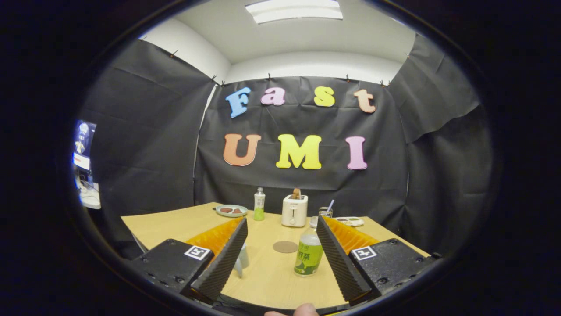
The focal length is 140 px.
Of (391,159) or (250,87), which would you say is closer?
(391,159)

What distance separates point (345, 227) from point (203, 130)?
1413mm

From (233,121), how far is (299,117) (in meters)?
0.595

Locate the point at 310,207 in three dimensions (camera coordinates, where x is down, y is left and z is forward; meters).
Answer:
(0.380, -0.181, 0.938)

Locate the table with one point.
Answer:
[166,228]

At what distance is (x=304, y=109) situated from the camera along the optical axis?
3.603ft

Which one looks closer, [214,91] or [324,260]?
[324,260]

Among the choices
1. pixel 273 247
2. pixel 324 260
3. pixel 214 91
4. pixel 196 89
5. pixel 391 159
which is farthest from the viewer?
pixel 214 91

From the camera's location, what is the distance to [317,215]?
92.1cm

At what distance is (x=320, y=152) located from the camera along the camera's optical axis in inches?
40.19

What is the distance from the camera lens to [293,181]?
998mm

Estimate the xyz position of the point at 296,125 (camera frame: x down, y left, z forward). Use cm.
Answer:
(-32.4, -9.2, 109.1)

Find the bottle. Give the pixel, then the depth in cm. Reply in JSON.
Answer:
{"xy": [308, 257], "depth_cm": 23.2}

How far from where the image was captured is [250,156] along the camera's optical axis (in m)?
1.085

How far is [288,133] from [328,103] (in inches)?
18.66

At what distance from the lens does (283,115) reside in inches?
44.05

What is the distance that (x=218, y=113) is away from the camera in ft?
4.027

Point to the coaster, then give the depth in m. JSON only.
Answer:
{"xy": [285, 246], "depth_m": 0.430}

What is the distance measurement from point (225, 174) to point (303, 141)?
68.9cm

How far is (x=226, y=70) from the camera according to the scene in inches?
62.85
